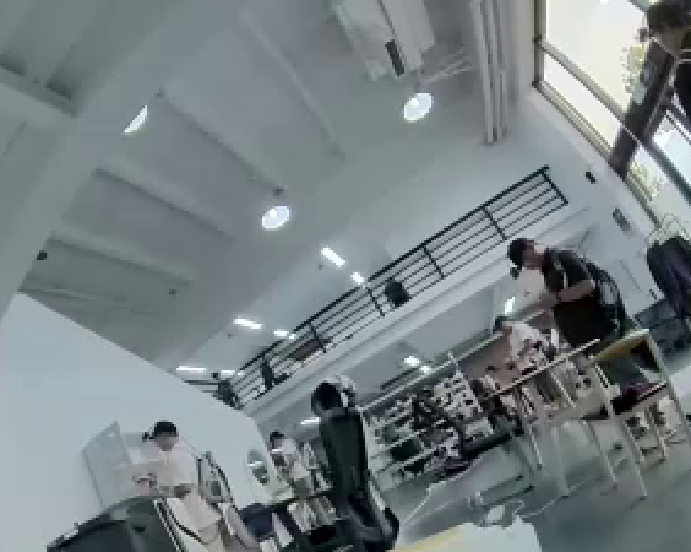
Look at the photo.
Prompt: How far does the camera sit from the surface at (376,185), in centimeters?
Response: Close to 730.9 cm.

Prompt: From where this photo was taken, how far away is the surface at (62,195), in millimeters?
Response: The camera is 1486 mm from the surface at (62,195).

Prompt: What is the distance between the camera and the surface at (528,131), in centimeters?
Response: Depth: 654.7 cm.

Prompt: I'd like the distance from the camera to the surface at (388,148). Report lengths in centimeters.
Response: Roughly 736.1 cm from the viewpoint.

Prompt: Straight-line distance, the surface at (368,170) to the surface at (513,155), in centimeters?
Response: Around 262.7 cm.

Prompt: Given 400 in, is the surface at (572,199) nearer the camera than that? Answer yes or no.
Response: yes

